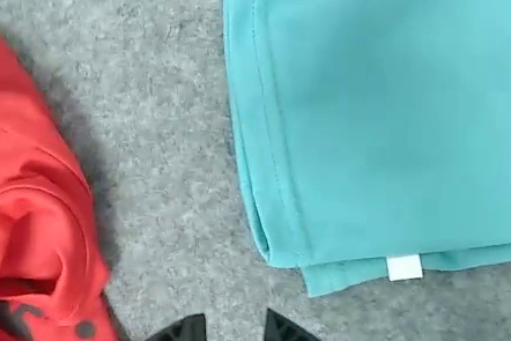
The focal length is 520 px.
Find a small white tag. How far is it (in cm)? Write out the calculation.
Location: (405, 267)
Edges: (388, 269), (421, 265)
Apparent span = sqrt((421 - 388)^2 + (269 - 265)^2) = 33 px
Physical span: about 1.4 cm
Distance from the camera = focal length * physical span / apparent span = 520 * 1.4 / 33 = 22.1 cm
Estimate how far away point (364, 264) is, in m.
0.227
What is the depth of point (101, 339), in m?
0.242
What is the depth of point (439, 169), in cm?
22.9
